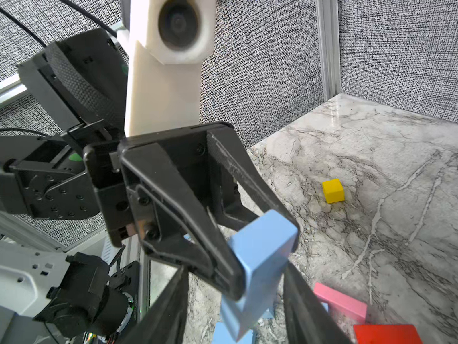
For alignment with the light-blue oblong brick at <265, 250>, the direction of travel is right.
